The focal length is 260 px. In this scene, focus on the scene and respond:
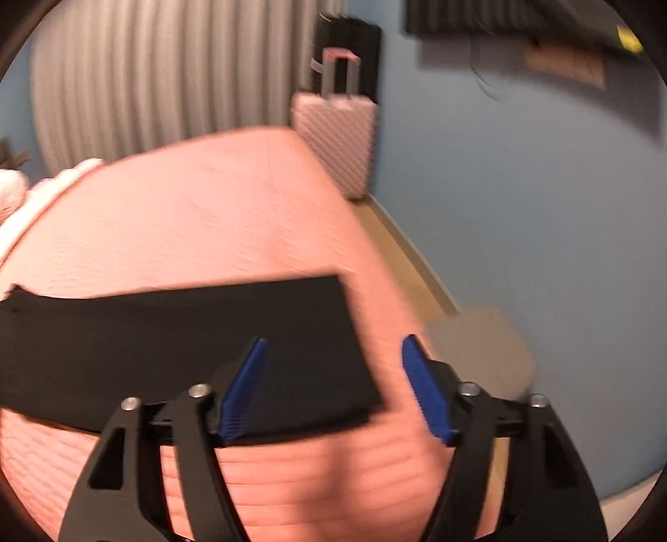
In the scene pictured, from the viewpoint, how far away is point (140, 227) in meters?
0.42

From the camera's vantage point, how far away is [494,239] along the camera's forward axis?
0.70 m

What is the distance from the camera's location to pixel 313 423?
0.22m

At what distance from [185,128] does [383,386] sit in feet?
5.69

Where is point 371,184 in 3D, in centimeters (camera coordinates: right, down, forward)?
(23.4, -53.0, 149.4)

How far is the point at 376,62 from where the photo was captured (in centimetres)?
103.5

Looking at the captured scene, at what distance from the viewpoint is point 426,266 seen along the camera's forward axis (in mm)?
1092

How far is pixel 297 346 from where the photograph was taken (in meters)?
0.28

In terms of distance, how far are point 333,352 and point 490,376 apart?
489mm

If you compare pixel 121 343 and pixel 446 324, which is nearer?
pixel 121 343

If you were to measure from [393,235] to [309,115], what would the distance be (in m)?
0.77

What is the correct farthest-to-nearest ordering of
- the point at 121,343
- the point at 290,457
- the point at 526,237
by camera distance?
1. the point at 526,237
2. the point at 121,343
3. the point at 290,457

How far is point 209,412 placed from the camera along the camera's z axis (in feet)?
0.21

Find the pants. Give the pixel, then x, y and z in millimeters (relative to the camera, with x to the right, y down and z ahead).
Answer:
(166, 346), at (-198, 88, 254)

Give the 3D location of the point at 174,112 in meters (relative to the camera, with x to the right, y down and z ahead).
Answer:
(-0.966, -0.974, 1.131)

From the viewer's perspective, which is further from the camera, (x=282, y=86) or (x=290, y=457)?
(x=282, y=86)

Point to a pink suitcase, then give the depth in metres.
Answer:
[337, 142], 1.257 metres

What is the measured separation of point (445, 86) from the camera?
70.4 centimetres

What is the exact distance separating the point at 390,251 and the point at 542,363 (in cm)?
87.3
